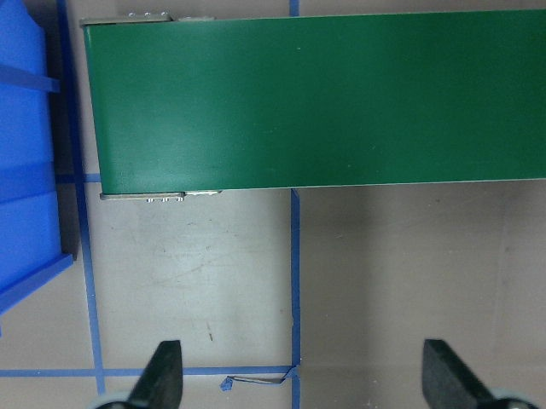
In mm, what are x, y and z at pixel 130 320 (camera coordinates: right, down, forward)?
(-172, 137, 471)

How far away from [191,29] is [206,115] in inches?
2.93

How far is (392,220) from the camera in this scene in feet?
1.481

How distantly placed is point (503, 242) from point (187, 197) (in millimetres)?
367

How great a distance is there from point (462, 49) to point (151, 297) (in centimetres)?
41.6

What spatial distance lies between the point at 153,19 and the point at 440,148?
11.14 inches

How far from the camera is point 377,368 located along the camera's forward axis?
1.594 feet

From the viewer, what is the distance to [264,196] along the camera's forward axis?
44.6 centimetres

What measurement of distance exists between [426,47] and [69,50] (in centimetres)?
35.7

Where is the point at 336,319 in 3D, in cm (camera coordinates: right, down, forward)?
(7.3, 13.5, 47.3)

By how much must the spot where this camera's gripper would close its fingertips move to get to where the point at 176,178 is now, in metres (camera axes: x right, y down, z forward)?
(-0.105, -0.083, 0.210)

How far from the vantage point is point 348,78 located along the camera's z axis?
0.357m

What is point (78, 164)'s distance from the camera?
17.19 inches

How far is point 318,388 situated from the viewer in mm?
490

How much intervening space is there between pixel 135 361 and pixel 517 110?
495mm

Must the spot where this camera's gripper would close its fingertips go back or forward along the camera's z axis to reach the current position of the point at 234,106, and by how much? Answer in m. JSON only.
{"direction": "forward", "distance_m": 0.200}

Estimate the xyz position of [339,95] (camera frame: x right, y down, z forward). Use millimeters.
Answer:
(58, -101, 359)

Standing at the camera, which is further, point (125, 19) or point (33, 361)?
point (33, 361)

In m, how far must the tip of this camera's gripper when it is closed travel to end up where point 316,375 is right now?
0.362

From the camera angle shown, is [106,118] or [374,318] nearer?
[106,118]

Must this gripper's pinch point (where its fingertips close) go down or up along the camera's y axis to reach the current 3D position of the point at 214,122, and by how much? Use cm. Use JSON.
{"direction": "up", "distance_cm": 13.4}

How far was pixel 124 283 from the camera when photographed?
1.519 feet

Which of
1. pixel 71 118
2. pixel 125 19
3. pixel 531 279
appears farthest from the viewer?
pixel 531 279

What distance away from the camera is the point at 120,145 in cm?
36.5

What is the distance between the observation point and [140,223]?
0.450 meters

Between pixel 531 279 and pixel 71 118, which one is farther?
pixel 531 279

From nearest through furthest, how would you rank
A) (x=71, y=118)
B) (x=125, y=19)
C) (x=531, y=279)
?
(x=125, y=19) → (x=71, y=118) → (x=531, y=279)
